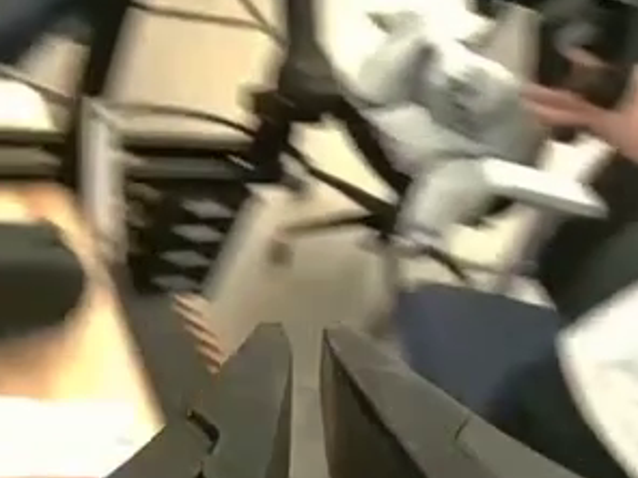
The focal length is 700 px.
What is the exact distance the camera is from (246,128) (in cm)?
81.3

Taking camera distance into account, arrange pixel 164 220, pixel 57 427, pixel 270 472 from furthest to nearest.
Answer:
1. pixel 164 220
2. pixel 57 427
3. pixel 270 472

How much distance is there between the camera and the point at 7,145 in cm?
66.6

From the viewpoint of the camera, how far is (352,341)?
99 mm

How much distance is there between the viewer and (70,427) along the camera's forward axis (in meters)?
0.419

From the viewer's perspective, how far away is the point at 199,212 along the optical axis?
760 millimetres

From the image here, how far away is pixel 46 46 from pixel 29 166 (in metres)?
0.120

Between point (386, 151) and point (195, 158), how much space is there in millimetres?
935

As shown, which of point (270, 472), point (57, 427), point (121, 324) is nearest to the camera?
point (270, 472)

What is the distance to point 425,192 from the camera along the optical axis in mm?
1594

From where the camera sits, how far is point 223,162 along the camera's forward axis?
78.3 centimetres

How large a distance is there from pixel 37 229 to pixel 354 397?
1.670ft

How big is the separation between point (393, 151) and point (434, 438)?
159.6 cm

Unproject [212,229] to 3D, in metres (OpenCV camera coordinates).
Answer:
(-0.120, -0.011, 0.768)

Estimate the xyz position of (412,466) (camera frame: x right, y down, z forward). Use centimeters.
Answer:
(0.8, 2.1, 6.6)

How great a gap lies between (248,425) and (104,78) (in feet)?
1.981

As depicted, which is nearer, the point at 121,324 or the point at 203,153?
the point at 121,324

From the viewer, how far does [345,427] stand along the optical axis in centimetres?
8.9

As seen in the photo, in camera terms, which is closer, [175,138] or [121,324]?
[121,324]

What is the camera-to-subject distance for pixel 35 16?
22.86 inches

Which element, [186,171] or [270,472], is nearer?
[270,472]

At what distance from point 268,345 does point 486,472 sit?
0.130 feet

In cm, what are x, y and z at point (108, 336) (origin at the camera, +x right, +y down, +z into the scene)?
(-18.0, 8.4, 58.0)
